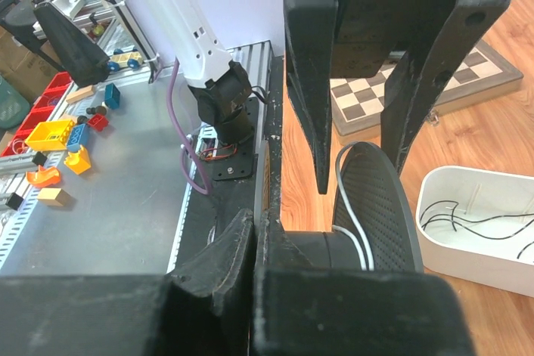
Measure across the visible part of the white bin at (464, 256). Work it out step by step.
Actual size ≈ 12.1 cm
Opposite edges: (499, 288), (515, 175)
Size in the image = sqrt((515 - 499)^2 + (288 - 175)^2) = 114 px
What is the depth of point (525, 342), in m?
0.319
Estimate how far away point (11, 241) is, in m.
0.600
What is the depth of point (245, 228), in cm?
11.8
